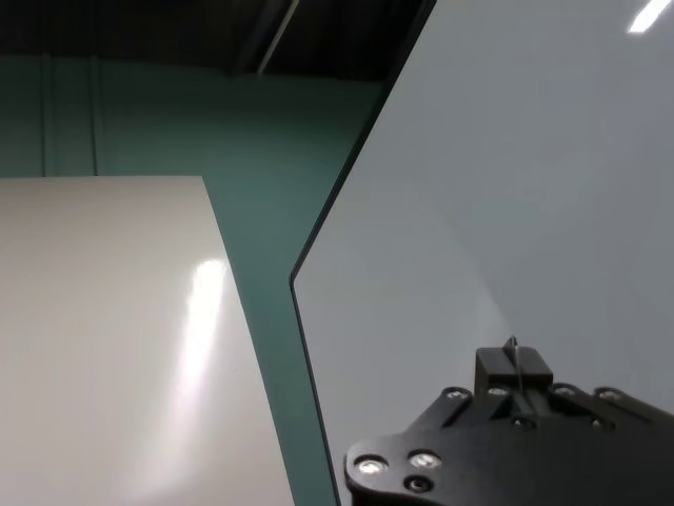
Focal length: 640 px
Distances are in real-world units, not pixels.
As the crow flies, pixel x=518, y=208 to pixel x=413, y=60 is 22.6 cm.
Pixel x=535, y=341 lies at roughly 46.4 cm from the camera.
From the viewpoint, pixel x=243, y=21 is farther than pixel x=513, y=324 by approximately 213.1 cm.
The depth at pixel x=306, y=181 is 254.8 cm.
